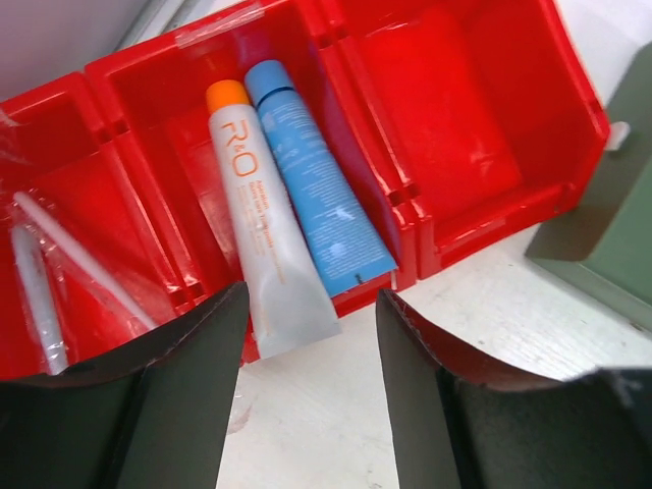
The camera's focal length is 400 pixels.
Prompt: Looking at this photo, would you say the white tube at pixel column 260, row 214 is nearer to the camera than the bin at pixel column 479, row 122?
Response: Yes.

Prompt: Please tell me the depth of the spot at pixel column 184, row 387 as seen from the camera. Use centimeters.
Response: 8.7 cm.

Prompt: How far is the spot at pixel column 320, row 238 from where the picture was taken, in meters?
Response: 0.234 m.

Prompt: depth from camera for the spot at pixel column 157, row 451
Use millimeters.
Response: 73 mm.

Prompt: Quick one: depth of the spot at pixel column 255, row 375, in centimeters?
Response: 27.9 cm.

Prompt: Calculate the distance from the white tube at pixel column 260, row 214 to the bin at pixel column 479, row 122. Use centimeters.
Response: 17.2 cm.

